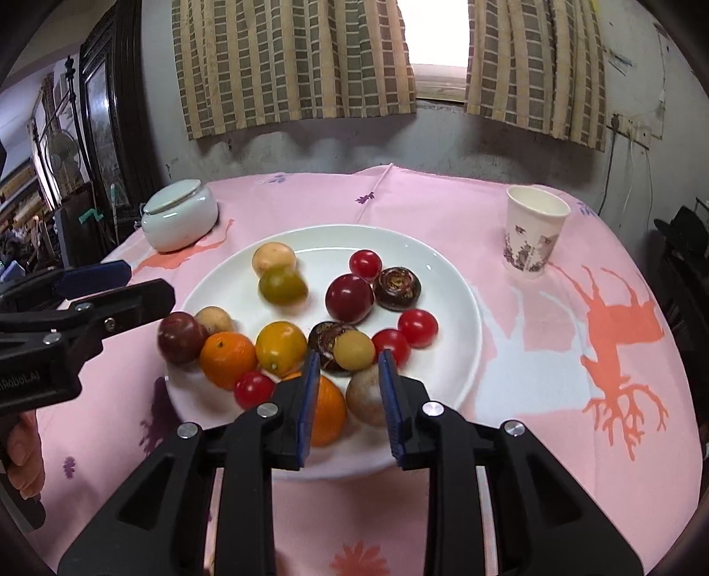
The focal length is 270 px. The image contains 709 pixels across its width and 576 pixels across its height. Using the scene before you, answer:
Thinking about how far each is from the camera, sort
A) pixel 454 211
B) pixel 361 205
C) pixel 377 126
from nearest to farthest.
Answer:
pixel 454 211
pixel 361 205
pixel 377 126

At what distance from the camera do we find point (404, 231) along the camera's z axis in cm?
31.8

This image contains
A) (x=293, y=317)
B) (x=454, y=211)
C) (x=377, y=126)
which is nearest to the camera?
(x=293, y=317)

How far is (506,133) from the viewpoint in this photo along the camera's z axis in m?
0.660

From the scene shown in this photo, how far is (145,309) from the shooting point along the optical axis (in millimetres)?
94

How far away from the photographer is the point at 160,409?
6.46 inches

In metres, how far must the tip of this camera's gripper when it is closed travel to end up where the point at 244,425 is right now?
0.070

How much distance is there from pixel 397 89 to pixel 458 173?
34.9 cm

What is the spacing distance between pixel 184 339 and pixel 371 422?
13.7cm

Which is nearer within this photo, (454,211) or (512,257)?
(512,257)

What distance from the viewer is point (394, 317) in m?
0.229

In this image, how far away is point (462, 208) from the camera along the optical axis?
35.0cm

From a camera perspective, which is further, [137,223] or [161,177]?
[161,177]

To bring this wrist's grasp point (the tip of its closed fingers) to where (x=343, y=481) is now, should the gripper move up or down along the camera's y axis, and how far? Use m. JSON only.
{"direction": "down", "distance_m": 0.080}

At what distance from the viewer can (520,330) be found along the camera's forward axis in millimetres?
200

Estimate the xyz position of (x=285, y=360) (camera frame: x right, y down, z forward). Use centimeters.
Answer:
(-4.3, 4.7, 17.2)

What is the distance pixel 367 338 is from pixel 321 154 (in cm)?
91.0

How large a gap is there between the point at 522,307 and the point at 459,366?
0.350ft

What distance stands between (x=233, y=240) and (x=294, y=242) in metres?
0.114

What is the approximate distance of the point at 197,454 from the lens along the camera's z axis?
0.054 m

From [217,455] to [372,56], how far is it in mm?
849

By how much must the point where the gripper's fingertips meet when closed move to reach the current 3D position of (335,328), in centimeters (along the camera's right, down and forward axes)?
(-1.2, -0.9, 6.6)

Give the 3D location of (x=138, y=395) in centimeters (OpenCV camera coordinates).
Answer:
(-19.5, 9.7, 18.1)

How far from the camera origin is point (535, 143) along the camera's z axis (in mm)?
636

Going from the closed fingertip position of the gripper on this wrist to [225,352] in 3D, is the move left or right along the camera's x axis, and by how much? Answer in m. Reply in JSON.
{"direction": "left", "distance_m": 0.088}

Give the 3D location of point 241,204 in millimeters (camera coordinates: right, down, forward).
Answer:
(-190, -147, 432)
